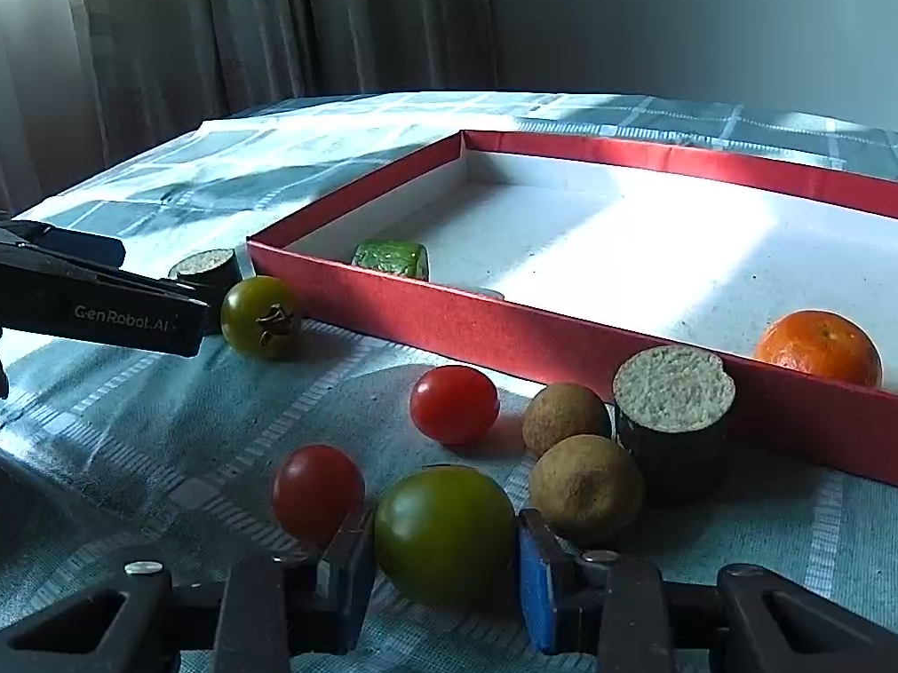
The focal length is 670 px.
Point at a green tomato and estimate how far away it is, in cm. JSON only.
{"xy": [442, 534], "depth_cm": 12.5}
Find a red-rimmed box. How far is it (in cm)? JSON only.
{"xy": [595, 237], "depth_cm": 32.4}
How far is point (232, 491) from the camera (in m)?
0.203
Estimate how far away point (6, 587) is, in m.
0.167
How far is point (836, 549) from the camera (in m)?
0.154
